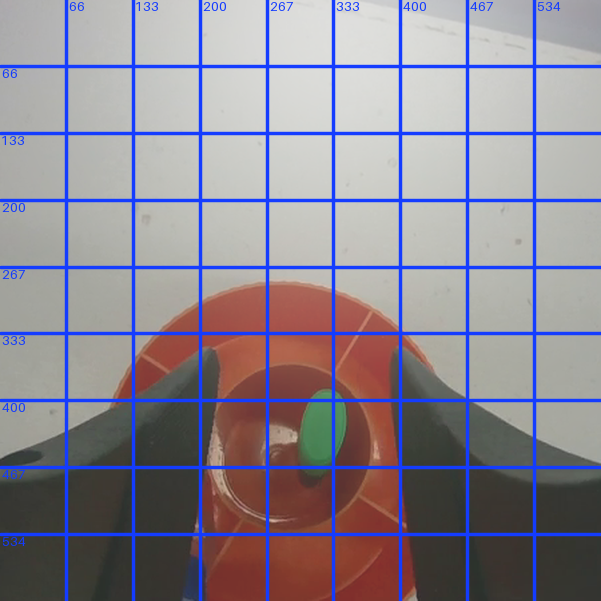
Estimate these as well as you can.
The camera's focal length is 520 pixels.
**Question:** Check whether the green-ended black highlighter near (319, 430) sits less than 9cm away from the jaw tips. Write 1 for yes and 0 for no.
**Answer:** 1

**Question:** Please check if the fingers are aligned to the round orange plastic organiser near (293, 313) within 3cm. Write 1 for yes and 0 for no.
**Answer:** 0

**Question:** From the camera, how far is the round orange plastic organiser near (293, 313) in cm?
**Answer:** 24.6cm.

